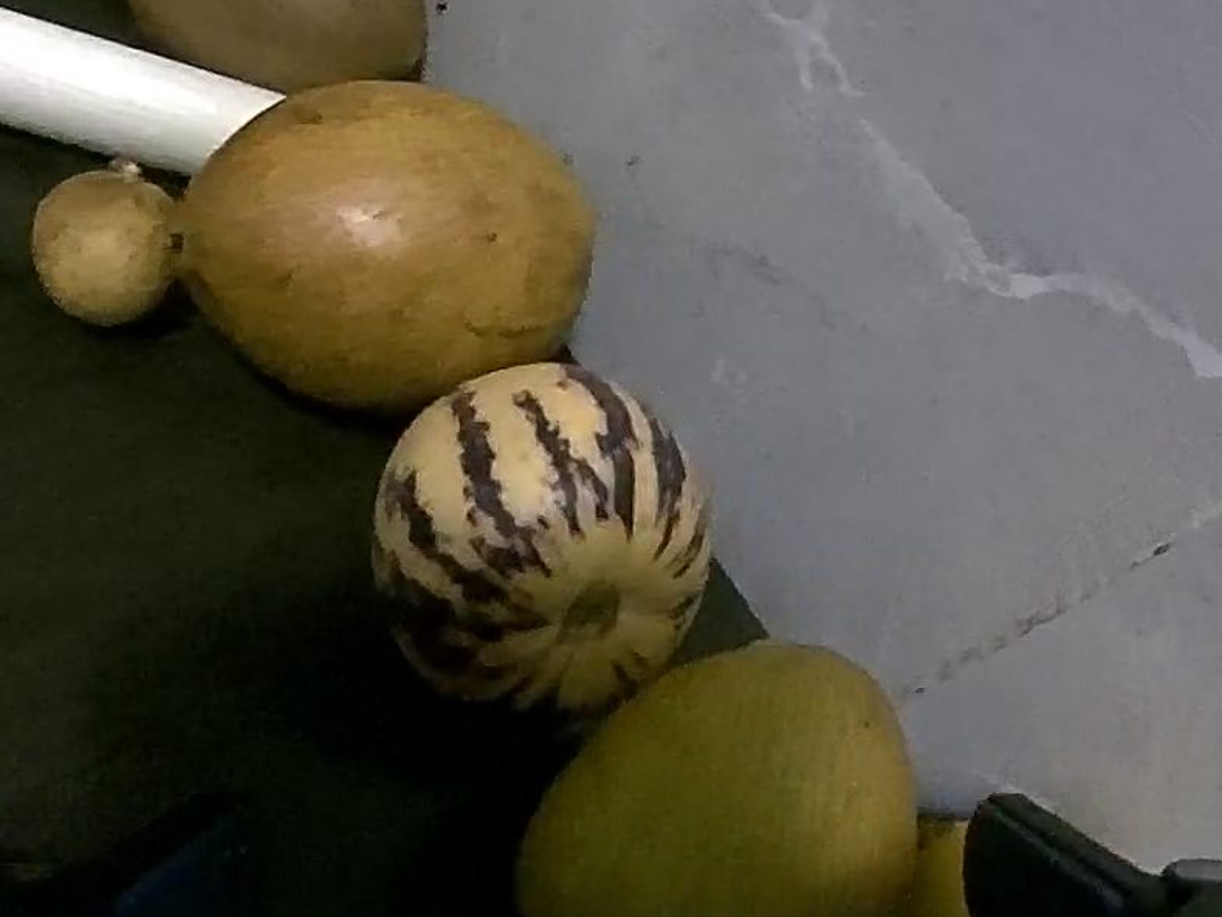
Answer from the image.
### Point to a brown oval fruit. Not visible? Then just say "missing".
(x=386, y=245)

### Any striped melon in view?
Yep

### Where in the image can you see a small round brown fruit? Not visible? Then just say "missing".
(x=104, y=245)

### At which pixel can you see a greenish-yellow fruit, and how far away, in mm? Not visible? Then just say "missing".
(x=716, y=849), 137 mm

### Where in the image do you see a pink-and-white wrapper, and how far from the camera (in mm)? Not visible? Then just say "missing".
missing

